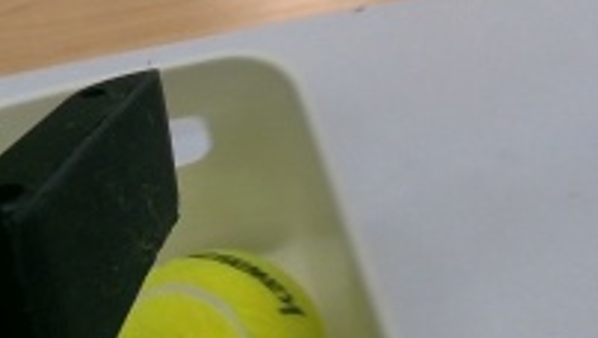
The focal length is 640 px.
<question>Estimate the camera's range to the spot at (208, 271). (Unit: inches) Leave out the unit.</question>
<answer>7.1</answer>
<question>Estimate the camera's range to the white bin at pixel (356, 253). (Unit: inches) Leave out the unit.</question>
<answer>6.1</answer>
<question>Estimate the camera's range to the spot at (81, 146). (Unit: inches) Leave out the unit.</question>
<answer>3.2</answer>
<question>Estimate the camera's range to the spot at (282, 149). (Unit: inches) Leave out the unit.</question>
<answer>8.0</answer>
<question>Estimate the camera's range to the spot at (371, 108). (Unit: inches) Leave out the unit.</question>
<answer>11.9</answer>
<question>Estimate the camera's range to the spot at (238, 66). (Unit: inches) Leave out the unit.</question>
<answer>7.6</answer>
